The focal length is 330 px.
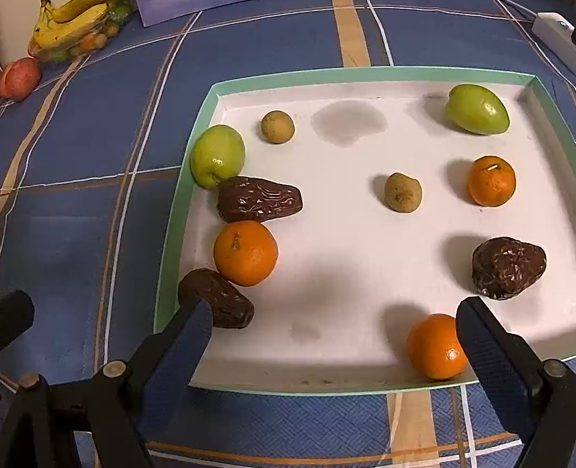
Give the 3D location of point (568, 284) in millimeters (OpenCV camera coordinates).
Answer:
(186, 39, 163)

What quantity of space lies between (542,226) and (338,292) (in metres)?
0.153

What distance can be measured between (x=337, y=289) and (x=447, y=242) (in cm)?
7.7

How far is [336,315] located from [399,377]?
53 millimetres

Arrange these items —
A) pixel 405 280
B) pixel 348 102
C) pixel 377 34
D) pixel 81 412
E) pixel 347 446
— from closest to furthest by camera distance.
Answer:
pixel 81 412, pixel 347 446, pixel 405 280, pixel 348 102, pixel 377 34

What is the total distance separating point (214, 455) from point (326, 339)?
10.1 cm

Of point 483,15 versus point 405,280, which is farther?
point 483,15

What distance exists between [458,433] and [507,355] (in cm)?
11.7

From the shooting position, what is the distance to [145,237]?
241mm

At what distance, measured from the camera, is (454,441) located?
142mm

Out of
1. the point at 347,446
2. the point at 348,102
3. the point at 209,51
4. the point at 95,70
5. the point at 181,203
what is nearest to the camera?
the point at 347,446

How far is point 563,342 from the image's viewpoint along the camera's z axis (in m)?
0.149

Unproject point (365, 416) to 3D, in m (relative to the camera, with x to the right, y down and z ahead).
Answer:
(0.040, 0.103, 0.162)

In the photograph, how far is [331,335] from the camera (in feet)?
0.612

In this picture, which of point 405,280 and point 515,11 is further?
point 515,11

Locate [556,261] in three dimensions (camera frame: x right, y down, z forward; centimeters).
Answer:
(18.0, 2.3, 17.1)

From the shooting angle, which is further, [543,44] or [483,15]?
[483,15]

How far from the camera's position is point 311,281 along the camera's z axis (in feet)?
0.661

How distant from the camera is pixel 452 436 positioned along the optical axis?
144mm

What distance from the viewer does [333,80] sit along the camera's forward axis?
0.249 meters

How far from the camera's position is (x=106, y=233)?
250mm

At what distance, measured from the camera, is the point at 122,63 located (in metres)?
0.364
